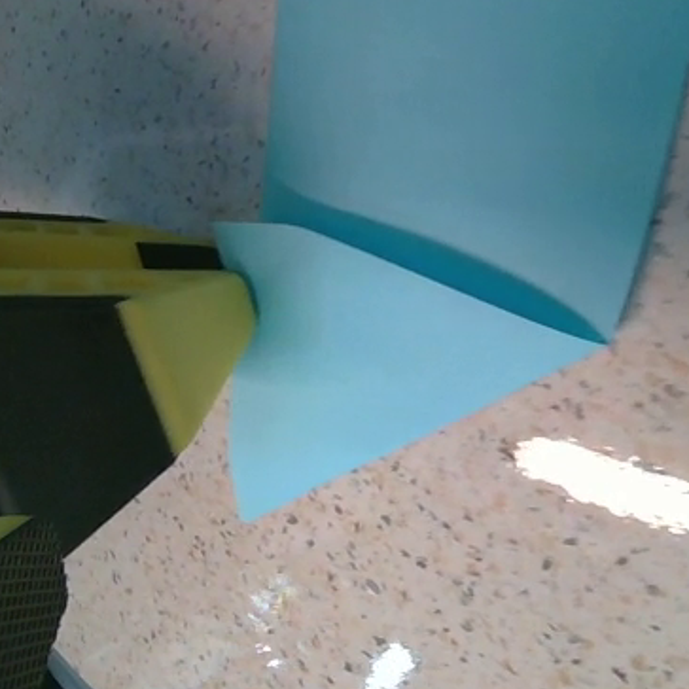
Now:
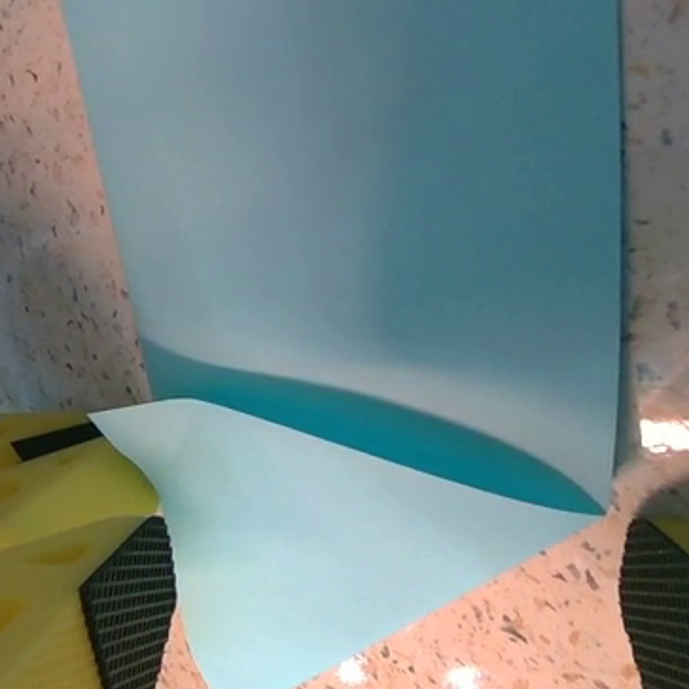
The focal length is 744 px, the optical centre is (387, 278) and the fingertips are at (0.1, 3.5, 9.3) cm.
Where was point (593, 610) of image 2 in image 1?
[575, 437]
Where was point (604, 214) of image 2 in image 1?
[659, 129]
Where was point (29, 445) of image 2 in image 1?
[151, 251]
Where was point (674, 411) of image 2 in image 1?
[674, 282]
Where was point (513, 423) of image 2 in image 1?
[551, 277]
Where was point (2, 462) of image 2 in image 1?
[130, 260]
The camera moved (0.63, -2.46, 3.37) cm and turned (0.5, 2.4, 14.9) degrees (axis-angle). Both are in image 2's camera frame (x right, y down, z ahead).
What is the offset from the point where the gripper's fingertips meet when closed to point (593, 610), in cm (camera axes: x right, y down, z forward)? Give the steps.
Same point in image 1: (575, 437)
Lens distortion: small
Corrected for the turn = (575, 437) rotated by (-0.5, -2.4, -14.9) degrees = (578, 393)
Shift in y = 393 − 610 = -217 px
Pixels from centre = 393 − 278 = 115 px
Depth = (focal length × move down − pixels from centre × move ahead) / shift = (744 × (-2.46) − 115 × 3.37) / (-217) = (-1830.24 − 387.55) / (-217) = -2217.79 / (-217) = 10.2 cm
Right of the camera = (x − centre x) × depth / focal length = (593 − 387) × 10.2 / 744 = 2.8 cm
Down from the camera = (y − centre y) × depth / focal length = (610 − 278) × 10.2 / 744 = 4.6 cm
From the fingertips = (right, down, depth) − fingertips = (2.8, 4.6, 10.2) − (0.1, 3.5, 9.3) = (2.7, 1.1, 0.9) cm
Is that point where the fingertips would close? maybe
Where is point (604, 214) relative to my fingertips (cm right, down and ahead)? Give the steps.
Same point in image 1: (659, 129)
Lens distortion: small
Corrected for the turn = (659, 129) rotated by (-0.5, -2.4, -14.9) degrees = (578, 78)
Shift in y = 78 − 214 = -136 px
Pixels from centre = 78 − 278 = -200 px
Depth = (focal length × move down − pixels from centre × move ahead) / shift = (744 × (-2.46) − (-200) × 3.37) / (-136) = (-1830.24 − (-674)) / (-136) = -1156.24 / (-136) = 8.5 cm
Right of the camera = (x − centre x) × depth / focal length = (604 − 387) × 8.5 / 744 = 2.5 cm
Down from the camera = (y − centre y) × depth / focal length = (214 − 278) × 8.5 / 744 = -0.7 cm
From the fingertips = (right, down, depth) − fingertips = (2.5, -0.7, 8.5) − (0.1, 3.5, 9.3) = (2.4, -4.2, -0.8) cm
Is that point where the fingertips would close? no
